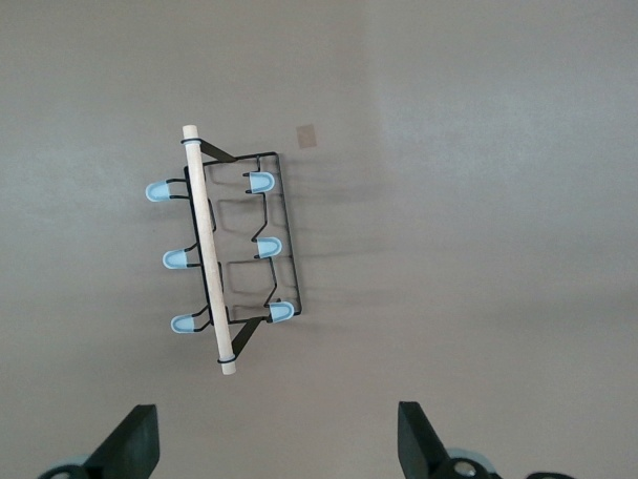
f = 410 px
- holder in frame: Y
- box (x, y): no box in this image
